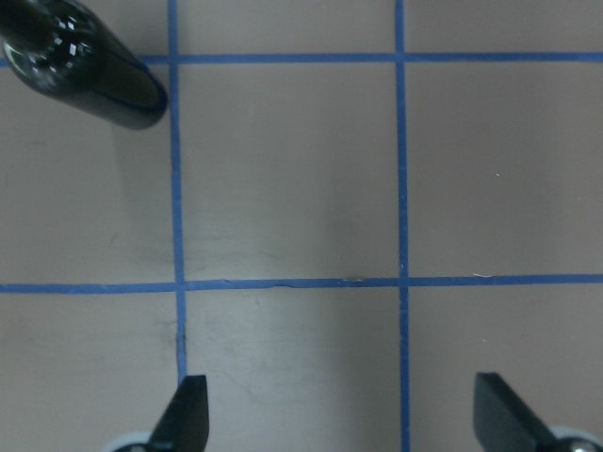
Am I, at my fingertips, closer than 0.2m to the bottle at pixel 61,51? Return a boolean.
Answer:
false
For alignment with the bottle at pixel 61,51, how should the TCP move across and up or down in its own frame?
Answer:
left by 0.176m, up by 0.162m
